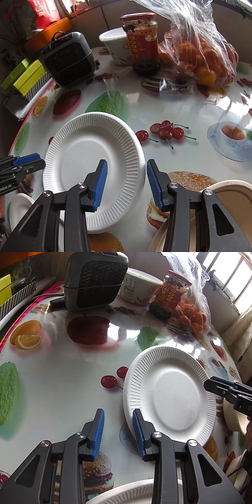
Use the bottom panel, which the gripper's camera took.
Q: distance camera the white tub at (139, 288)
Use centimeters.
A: 23.3 centimeters
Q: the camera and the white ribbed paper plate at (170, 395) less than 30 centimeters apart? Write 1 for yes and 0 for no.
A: 1
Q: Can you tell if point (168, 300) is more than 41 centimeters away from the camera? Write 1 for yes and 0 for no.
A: 0
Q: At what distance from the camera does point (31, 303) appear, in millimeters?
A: 184 millimeters
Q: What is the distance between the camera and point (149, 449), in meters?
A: 0.068 meters
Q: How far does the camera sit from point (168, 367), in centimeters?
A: 18.0 centimeters
